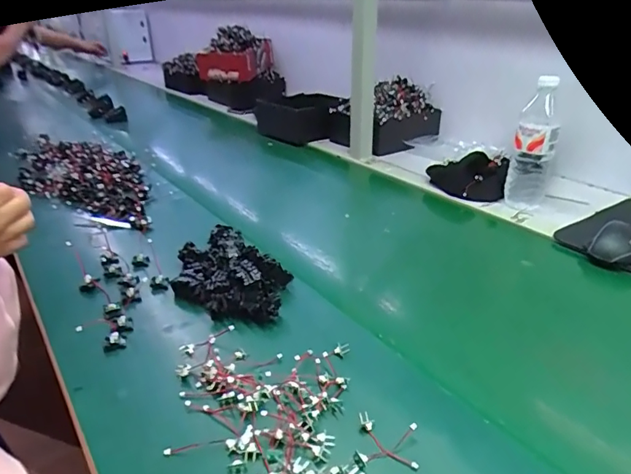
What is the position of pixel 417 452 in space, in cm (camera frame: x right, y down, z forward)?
(8.6, 18.2, 39.8)

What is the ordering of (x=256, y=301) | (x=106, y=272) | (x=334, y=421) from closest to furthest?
(x=334, y=421), (x=256, y=301), (x=106, y=272)

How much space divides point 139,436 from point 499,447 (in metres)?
0.31

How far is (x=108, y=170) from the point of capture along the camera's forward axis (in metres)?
0.95

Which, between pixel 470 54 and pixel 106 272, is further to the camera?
pixel 470 54

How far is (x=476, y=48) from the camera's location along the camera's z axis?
4.612 ft

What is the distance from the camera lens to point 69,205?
0.85 meters

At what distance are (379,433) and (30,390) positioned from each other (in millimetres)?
520

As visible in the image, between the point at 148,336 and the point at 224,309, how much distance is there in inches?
3.58

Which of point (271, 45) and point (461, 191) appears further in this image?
point (271, 45)

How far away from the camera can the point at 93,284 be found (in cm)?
63.8

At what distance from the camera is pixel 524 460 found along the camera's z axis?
388mm

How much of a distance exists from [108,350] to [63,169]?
0.63m

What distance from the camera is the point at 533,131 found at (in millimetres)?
833

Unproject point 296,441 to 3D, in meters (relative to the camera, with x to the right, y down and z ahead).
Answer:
(-0.016, 0.176, 0.406)

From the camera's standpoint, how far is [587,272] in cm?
73.6

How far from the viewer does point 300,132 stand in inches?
50.33

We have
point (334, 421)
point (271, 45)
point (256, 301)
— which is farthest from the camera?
point (271, 45)

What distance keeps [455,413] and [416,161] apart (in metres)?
0.90

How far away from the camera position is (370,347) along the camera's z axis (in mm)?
512

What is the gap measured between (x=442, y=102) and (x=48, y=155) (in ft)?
3.33

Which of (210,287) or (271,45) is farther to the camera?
(271,45)

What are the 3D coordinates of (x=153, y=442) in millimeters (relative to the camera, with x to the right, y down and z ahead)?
(-141, 179, 412)
